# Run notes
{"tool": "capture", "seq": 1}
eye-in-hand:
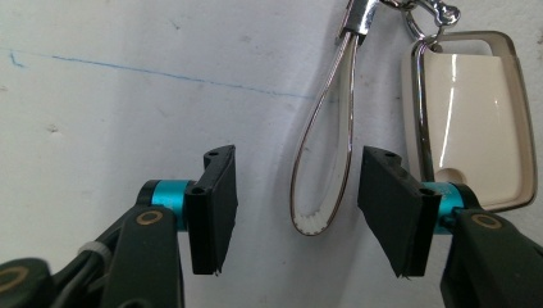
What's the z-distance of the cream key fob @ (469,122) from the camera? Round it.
The camera is 11 cm from the cream key fob @ (469,122).

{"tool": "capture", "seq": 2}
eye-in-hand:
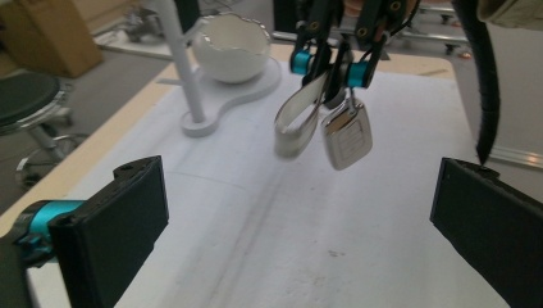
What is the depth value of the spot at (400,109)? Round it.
I'd estimate 44 cm.

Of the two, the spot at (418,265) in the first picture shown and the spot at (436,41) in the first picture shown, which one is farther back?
The spot at (436,41) in the first picture shown is more distant.

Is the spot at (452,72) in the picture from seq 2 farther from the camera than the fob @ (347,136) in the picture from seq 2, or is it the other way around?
I'd go with the spot at (452,72) in the picture from seq 2.

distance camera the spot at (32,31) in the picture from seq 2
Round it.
The camera is 167 cm from the spot at (32,31) in the picture from seq 2.

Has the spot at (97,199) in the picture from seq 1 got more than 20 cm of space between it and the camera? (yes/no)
no

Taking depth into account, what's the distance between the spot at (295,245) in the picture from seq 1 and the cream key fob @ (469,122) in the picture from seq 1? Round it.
Roughly 9 cm in a straight line.

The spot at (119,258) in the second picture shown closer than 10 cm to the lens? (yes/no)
yes

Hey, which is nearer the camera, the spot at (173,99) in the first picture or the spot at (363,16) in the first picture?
The spot at (363,16) in the first picture.

